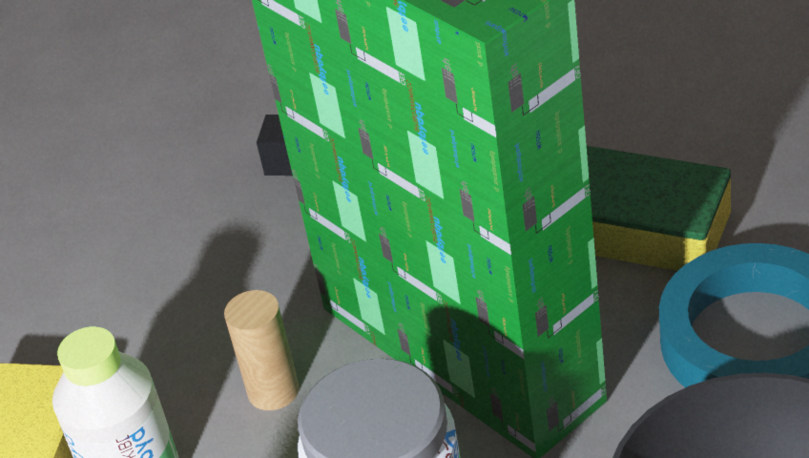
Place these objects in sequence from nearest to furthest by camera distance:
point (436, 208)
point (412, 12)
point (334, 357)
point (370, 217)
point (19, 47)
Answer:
point (412, 12) → point (436, 208) → point (370, 217) → point (334, 357) → point (19, 47)

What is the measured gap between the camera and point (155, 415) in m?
0.933

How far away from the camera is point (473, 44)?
2.513 feet

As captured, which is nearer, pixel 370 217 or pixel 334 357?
pixel 370 217

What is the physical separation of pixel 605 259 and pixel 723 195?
80 mm

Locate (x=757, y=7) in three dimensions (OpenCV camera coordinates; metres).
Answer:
(0.246, -0.155, 1.220)

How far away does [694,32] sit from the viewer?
120.8cm

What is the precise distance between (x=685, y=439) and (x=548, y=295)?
10.8cm

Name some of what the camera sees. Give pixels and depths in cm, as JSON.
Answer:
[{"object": "cylinder", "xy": [261, 349], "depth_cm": 97.0}]

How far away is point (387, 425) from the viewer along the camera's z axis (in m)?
0.811

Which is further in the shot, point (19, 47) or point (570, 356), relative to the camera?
point (19, 47)

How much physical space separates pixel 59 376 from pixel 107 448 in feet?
0.304

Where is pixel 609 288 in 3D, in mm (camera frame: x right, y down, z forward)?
(122, 35, 1040)

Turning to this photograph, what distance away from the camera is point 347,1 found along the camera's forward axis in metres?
0.829

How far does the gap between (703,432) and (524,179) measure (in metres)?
0.184

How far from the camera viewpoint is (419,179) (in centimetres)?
87.4

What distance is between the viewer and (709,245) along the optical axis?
102.8 centimetres

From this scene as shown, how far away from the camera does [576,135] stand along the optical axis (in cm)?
83.9
